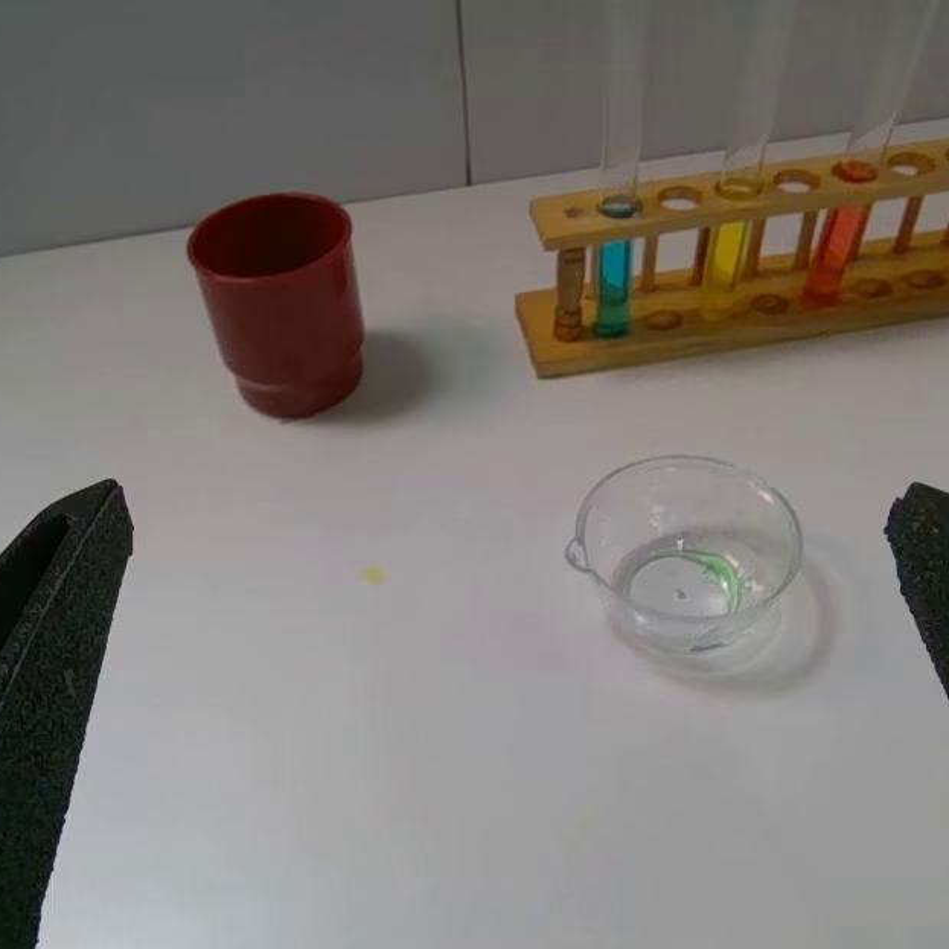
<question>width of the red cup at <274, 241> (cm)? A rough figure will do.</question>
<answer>7cm</answer>
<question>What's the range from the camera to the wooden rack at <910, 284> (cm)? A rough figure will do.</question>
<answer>53cm</answer>
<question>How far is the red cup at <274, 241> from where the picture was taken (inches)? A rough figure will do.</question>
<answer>20in</answer>
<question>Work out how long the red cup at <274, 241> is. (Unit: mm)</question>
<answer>115mm</answer>
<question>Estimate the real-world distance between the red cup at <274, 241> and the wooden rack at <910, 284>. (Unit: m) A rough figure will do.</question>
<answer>0.34m</answer>
